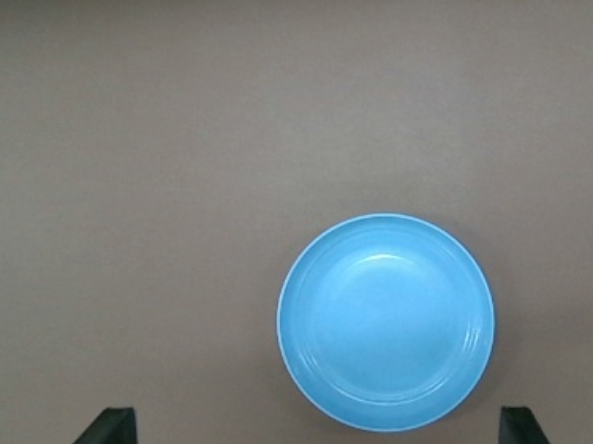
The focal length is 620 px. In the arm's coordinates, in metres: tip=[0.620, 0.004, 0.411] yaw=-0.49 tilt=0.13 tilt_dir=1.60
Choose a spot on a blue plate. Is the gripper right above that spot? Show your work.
Blue plate: pixel (388, 312)
Spot straight below the gripper: (377, 264)
Gap right in the picture: about 0.009 m
Gap up in the picture: about -0.044 m
Picture right, in the arm's axes = (cos(yaw), sin(yaw)) = (cos(-0.49), sin(-0.49)) = (0.882, -0.471)
Picture up, in the arm's axes = (-sin(yaw), cos(yaw)) = (0.471, 0.882)
Move = gap right * picture right + gap up * picture up = 0.009 * (0.882, -0.471) + (-0.044) * (0.471, 0.882) = (-0.013, -0.043) m
Goal = tip + move = (0.620, 0.004) + (-0.013, -0.043) = (0.607, -0.039) m
Distance to move = sqrt((-0.013)^2 + (-0.043)^2) = 0.045 m
Lined up (within 0.02 m)? 0.045 >= 0.02, so no
